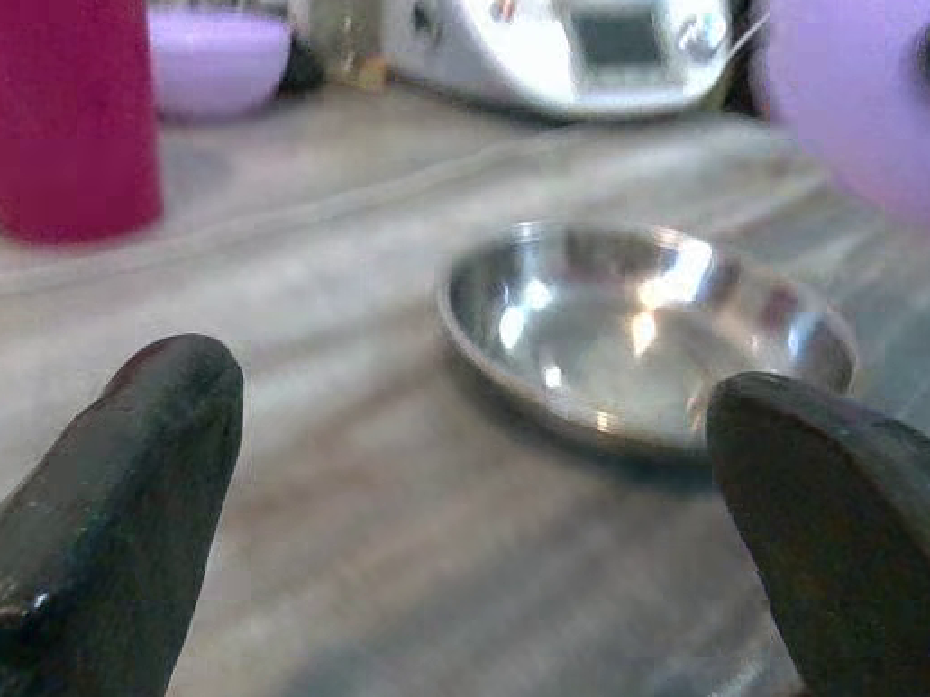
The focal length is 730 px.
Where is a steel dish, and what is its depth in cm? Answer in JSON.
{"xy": [640, 332], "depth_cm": 30.2}
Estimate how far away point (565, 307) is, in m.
0.30
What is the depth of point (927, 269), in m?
0.39
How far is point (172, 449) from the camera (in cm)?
7.3
